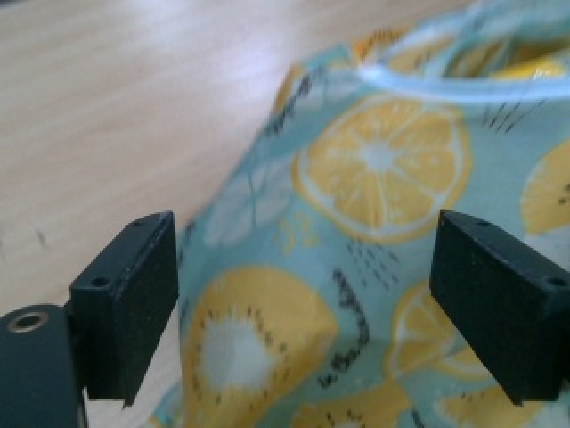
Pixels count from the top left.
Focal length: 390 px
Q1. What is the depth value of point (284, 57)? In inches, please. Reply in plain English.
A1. The estimated depth of point (284, 57) from the camera is 12.6 inches.

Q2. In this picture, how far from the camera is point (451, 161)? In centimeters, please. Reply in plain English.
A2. In camera coordinates, point (451, 161) has a depth of 12.1 centimeters.

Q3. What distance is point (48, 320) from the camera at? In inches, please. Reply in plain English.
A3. The z-distance from the camera to point (48, 320) is 2.4 inches.

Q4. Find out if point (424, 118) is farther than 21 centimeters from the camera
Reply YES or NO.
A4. NO

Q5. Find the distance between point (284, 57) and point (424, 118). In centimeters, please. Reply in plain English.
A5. Point (284, 57) and point (424, 118) sit about 21.6 centimeters from each other.

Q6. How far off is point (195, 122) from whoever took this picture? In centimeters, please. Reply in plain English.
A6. The depth of point (195, 122) is 27.0 centimeters.

